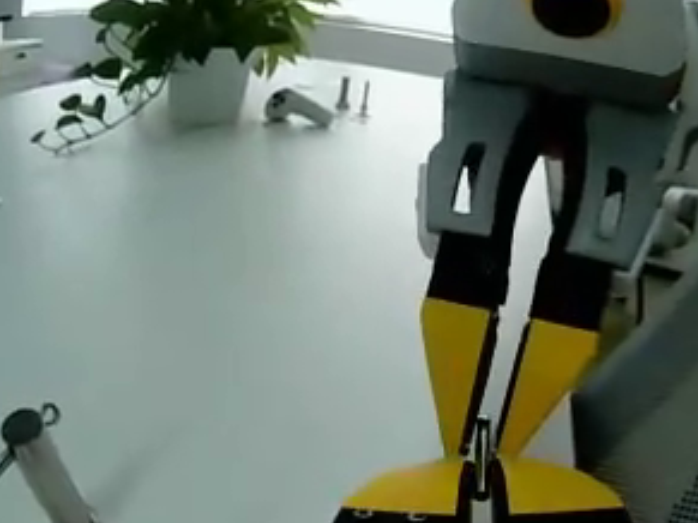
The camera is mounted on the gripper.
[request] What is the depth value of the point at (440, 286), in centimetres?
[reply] 14.6 centimetres
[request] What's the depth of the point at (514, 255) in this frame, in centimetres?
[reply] 46.1 centimetres
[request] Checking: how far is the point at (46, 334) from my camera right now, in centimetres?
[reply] 29.4 centimetres
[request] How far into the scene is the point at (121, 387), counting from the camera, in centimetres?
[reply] 26.4 centimetres
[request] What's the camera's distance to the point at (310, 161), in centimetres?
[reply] 66.2 centimetres
